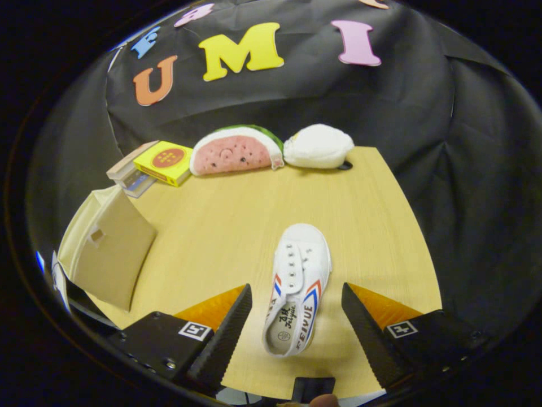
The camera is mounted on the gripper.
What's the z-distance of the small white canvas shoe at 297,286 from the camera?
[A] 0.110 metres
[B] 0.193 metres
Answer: B
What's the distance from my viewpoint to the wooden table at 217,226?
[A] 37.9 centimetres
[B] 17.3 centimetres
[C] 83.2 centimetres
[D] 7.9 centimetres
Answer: A
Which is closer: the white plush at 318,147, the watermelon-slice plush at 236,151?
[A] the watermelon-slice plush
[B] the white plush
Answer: B
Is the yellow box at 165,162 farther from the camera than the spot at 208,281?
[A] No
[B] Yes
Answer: B
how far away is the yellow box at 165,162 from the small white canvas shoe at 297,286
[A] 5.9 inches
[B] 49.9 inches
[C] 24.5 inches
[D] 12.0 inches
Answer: C
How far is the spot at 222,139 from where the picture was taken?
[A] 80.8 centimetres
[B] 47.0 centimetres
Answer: B
